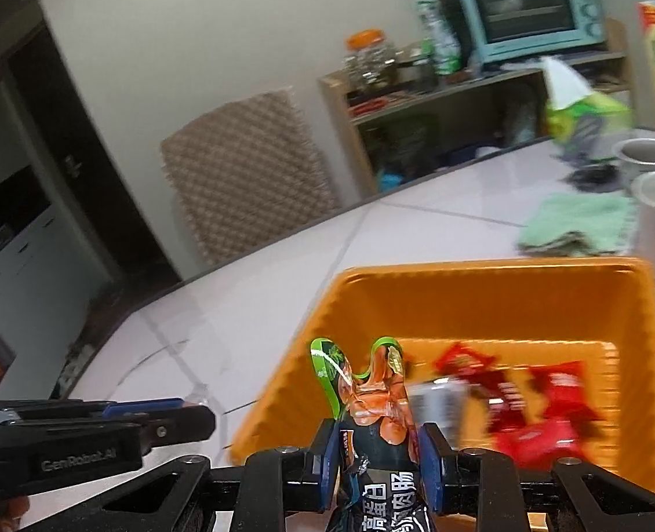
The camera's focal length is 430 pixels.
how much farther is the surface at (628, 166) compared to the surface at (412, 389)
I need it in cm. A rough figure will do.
By about 8cm.

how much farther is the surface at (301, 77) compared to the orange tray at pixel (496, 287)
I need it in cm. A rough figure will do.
By about 99cm.

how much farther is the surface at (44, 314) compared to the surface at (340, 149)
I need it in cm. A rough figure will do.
By about 79cm.

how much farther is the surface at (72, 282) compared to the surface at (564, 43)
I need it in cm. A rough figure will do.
By about 163cm.

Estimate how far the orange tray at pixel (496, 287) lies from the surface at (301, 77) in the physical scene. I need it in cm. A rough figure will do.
My estimate is 120cm.

